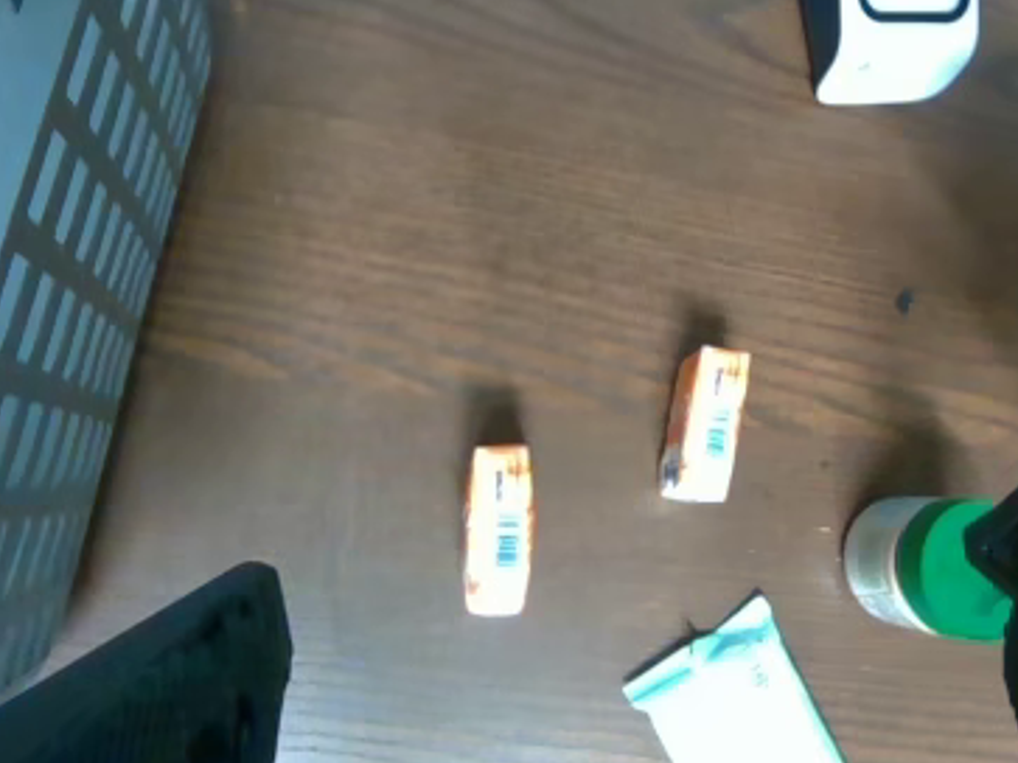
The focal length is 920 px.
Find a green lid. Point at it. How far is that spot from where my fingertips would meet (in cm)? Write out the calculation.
Where the fingertips would meet: at (630, 614), depth ≈ 9.5 cm
Green lid: at (954, 598), depth ≈ 42.1 cm
Forward = object depth - fingertip depth = 42.1 - 9.5 = 32.6 cm
Right of the fingertips ≈ 14.7 cm
Down from the fingertips ≈ 10.9 cm
Distance = √(forward² + right² + down²) = √(32.6² + 14.7² + 10.9²) = 37.4 cm
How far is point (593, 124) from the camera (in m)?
0.523
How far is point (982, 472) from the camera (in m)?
0.536
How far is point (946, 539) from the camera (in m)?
0.429
